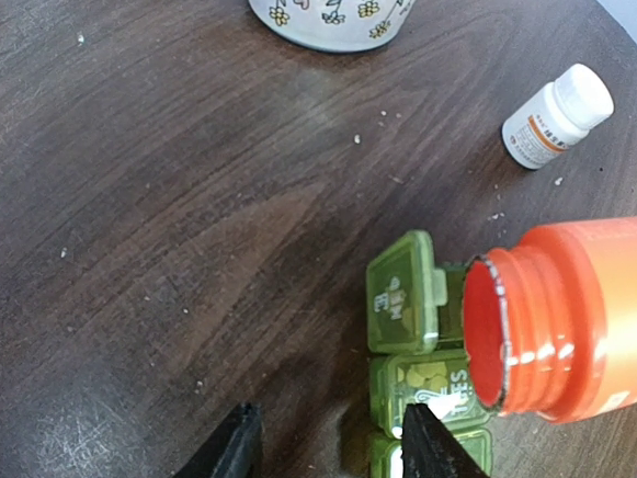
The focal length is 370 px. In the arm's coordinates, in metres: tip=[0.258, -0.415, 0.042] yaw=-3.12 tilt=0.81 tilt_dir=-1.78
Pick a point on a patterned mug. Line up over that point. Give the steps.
Patterned mug: at (339, 4)
Going straight down, the gripper lands at: (312, 408)
Offset right in the image ≈ -0.001 m
Offset up in the image ≈ 0.154 m
Image right, in the arm's axes = (cos(yaw), sin(yaw)) = (cos(-3.12), sin(-3.12)) = (-1.000, -0.022)
Image up, in the arm's axes = (-sin(yaw), cos(yaw)) = (0.022, -1.000)
Move = offset right × image right + offset up × image up = -0.001 × (-1.000, -0.022) + 0.154 × (0.022, -1.000) = (0.004, -0.154) m
New position = tip + move = (0.258, -0.415) + (0.004, -0.154) = (0.262, -0.569) m
Distance to move = √(0.004² + (-0.154)²) = 0.154 m
Lined up to begin with (within 0.02 m)? 0.154 ≥ 0.02, so no
